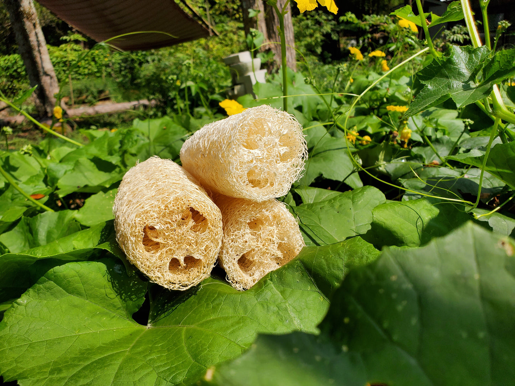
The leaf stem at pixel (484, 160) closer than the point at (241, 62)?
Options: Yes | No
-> Yes
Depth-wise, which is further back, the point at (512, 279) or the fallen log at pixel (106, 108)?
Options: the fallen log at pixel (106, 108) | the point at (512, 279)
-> the fallen log at pixel (106, 108)
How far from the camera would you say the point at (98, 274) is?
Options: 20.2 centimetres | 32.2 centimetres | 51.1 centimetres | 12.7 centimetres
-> 51.1 centimetres
